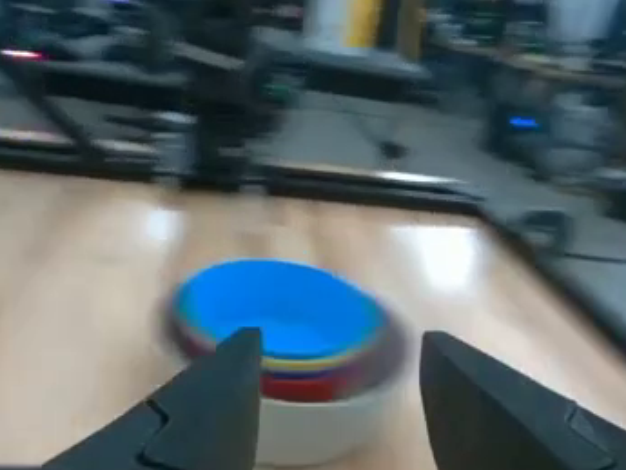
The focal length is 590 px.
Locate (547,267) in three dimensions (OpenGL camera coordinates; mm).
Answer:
(261, -37, -660)

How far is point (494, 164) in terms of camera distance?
472.4cm

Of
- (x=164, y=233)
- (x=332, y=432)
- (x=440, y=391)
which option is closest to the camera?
(x=440, y=391)

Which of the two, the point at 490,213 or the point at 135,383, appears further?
the point at 490,213

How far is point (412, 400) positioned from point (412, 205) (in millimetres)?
439

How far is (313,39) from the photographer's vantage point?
1139 mm

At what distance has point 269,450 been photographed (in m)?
0.31

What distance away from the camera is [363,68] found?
109.3cm

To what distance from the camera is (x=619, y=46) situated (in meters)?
4.40

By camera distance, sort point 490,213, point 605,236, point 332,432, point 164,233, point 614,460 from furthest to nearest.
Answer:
1. point 605,236
2. point 490,213
3. point 164,233
4. point 332,432
5. point 614,460

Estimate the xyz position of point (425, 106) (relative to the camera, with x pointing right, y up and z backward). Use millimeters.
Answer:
(1059, 1216, -5605)

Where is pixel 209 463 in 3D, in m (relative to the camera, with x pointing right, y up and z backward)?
(-0.011, -0.025, -0.063)

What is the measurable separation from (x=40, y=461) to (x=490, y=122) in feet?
16.50

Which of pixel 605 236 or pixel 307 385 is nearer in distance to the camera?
pixel 307 385

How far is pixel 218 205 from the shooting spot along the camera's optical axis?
70.6 cm

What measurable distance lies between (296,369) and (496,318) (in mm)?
291

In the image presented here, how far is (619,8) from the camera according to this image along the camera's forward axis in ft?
14.31

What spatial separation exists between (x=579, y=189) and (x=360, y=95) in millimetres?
3834

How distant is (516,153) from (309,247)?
458.6 centimetres

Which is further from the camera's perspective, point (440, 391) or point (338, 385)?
point (338, 385)

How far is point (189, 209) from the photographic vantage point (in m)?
0.68

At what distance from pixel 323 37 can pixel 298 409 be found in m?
0.95

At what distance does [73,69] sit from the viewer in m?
1.06
